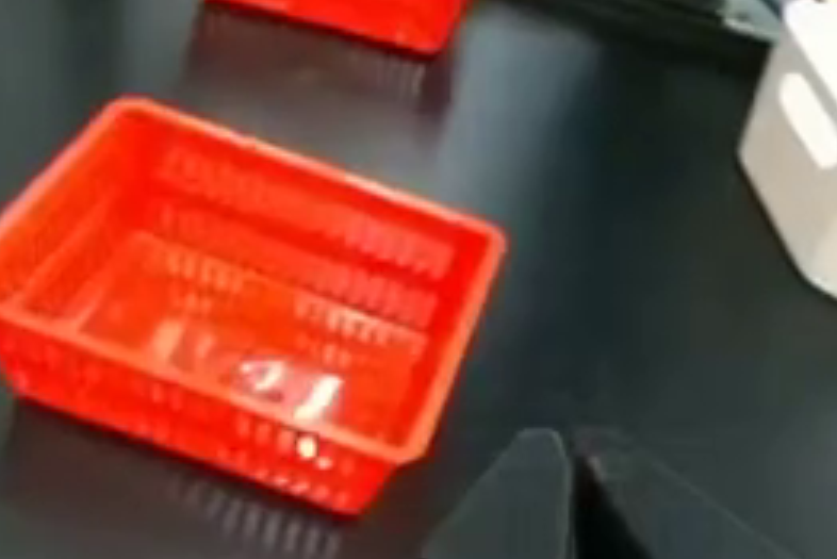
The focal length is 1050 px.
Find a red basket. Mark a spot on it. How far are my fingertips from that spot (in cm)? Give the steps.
Where the fingertips would meet: pixel (601, 497), depth ≈ 10.9 cm
Red basket: pixel (225, 298), depth ≈ 39.4 cm
Ahead = object depth - fingertip depth = 39.4 - 10.9 = 28.5 cm
Right of the fingertips ≈ -11.4 cm
Down from the fingertips ≈ -2.6 cm
Total distance = √(ahead² + right² + down²) = √(28.5² + (-11.4)² + (-2.6)²) = 30.8 cm
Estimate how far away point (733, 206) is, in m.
0.52
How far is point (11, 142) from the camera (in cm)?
43.3
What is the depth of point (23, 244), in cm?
33.1
